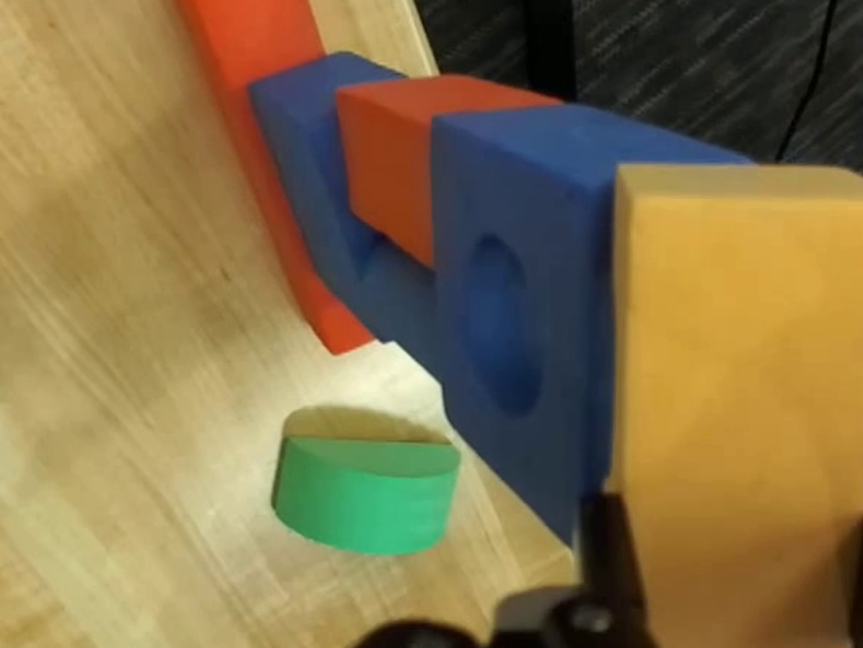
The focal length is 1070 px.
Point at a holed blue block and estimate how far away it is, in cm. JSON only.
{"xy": [525, 161], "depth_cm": 20.0}
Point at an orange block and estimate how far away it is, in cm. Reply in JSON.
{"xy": [389, 110], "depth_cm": 26.2}
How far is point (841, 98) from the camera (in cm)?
171.0
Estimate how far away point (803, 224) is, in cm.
15.7
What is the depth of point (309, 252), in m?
0.387
